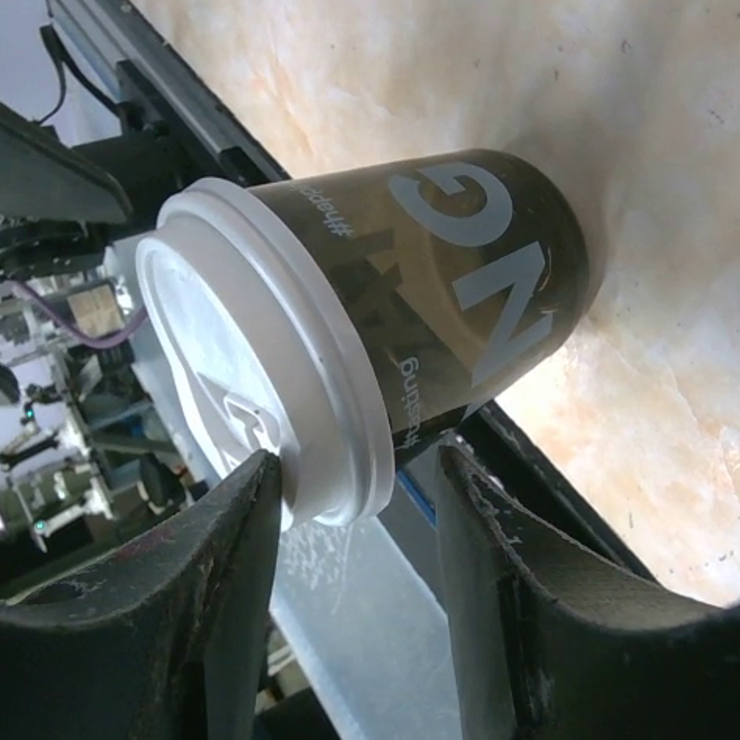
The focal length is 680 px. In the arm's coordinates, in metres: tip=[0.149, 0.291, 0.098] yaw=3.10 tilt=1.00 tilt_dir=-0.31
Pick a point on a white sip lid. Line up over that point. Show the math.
White sip lid: pixel (277, 387)
Going straight down, the gripper lands at: (358, 463)
Error right in the picture ≈ -0.004 m
Error up in the picture ≈ 0.025 m
Picture right, in the arm's axes = (cos(yaw), sin(yaw)) = (cos(3.10), sin(3.10)) = (-0.999, 0.042)
Picture up, in the arm's axes = (-sin(yaw), cos(yaw)) = (-0.042, -0.999)
Move = error right × picture right + error up × picture up = -0.004 × (-0.999, 0.042) + 0.025 × (-0.042, -0.999) = (0.003, -0.025) m
Target = tip + move = (0.149, 0.291) + (0.003, -0.025) = (0.152, 0.266) m
Distance to move = √(0.003² + (-0.025)²) = 0.025 m
Already lined up (within 0.02 m)? 0.025 ≥ 0.02, so no
